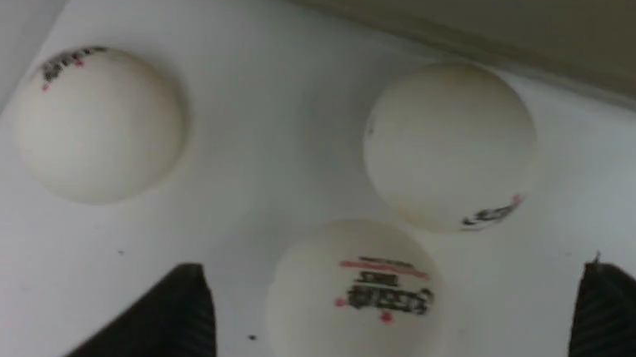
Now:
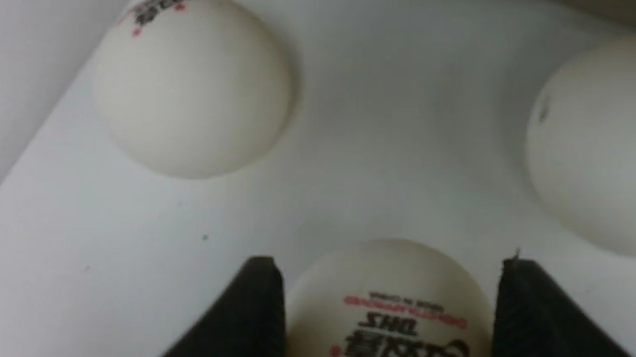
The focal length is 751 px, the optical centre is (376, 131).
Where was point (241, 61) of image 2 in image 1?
[136, 104]
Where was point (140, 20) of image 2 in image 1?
[47, 77]
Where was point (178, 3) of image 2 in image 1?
[78, 60]
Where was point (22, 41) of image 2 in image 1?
out of view
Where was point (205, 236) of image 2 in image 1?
[120, 249]
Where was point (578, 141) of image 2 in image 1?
[396, 149]
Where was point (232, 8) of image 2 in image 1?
[125, 61]
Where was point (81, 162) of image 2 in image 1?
[6, 197]
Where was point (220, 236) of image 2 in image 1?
[133, 247]
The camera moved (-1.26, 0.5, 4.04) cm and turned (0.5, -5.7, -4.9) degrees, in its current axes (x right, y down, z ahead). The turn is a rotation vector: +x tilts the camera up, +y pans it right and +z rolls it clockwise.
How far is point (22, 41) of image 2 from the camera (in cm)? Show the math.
Same point in image 1: out of view, so can't triangulate
Depth by eye: about 17.5 cm
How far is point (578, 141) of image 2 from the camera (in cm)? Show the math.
Same point in image 1: (396, 149)
Lens distortion: small
Without the rotation = (396, 149) rotated by (-0.5, 5.7, 4.9) degrees = (469, 161)
Disparity in x = 469 - 578 = -109 px
Pixels from centre = 469 - 376 = 93 px
Depth = (focal length * move right - pixels from centre * move ahead) / disparity = (751 * (-1.26) - 93 * 4.04) / (-109) = (-946.26 - 375.72) / (-109) = -1321.98 / (-109) = 12.1 cm
